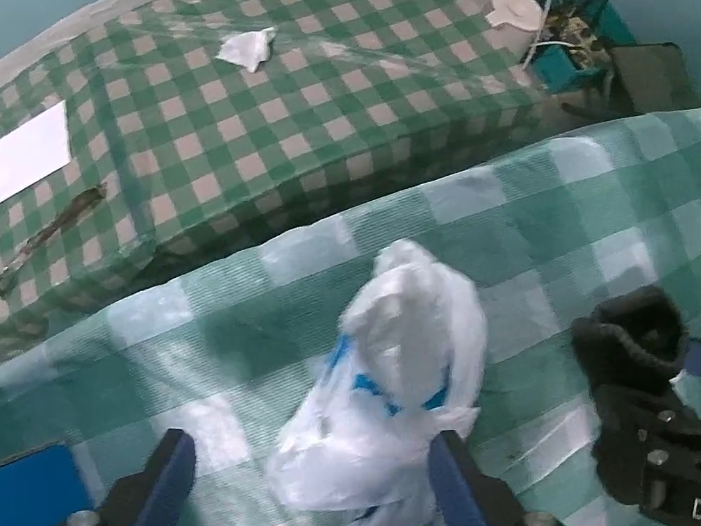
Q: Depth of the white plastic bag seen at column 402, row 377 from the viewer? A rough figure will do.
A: 11 centimeters.
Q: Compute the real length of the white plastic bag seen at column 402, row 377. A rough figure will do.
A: 9 centimeters.
